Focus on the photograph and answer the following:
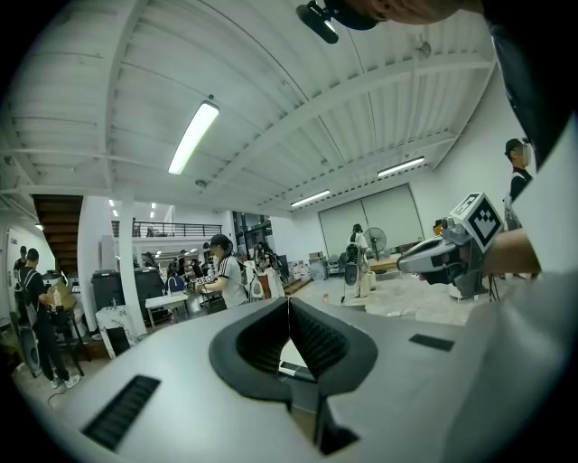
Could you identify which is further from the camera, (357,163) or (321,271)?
(321,271)

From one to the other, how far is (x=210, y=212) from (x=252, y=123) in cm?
429.4

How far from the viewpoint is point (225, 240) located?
4.508ft

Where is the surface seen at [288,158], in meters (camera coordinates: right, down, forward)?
(0.019, -1.364, 2.370)

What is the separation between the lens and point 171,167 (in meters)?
1.38

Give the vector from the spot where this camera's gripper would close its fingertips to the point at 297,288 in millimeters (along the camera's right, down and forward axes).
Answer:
(306, 1725, 3964)

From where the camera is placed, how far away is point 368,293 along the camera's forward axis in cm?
263.2

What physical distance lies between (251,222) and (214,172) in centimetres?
305.4

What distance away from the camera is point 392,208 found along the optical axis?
396.1 centimetres

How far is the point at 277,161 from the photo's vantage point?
2.40m

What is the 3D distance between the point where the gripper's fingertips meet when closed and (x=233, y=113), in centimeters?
195.4

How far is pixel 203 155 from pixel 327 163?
2.38 metres

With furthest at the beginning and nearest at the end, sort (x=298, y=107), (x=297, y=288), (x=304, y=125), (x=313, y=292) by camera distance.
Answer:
(x=297, y=288) > (x=313, y=292) > (x=304, y=125) > (x=298, y=107)

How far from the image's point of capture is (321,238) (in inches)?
190.87

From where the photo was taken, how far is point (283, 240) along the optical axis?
5.51 meters

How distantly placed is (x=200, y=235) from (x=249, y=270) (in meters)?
4.56

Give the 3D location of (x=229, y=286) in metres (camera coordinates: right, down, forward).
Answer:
(-0.582, 0.550, 1.272)

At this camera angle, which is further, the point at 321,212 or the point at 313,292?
the point at 321,212

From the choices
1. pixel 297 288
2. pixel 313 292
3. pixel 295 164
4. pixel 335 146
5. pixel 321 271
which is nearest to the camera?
pixel 335 146

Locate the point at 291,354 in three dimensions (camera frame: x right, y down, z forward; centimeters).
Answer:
(1.8, 59.4, 52.9)

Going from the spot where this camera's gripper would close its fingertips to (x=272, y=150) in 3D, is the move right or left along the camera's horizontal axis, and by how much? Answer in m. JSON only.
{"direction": "left", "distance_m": 0.261}

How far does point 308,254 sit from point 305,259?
0.757ft

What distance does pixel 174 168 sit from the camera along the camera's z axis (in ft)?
4.67

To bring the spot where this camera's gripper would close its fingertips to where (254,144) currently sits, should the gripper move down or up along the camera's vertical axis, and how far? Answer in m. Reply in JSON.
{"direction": "up", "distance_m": 1.331}

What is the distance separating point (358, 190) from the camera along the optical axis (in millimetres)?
4352

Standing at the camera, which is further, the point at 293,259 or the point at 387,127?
the point at 293,259

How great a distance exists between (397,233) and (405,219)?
56.4 centimetres
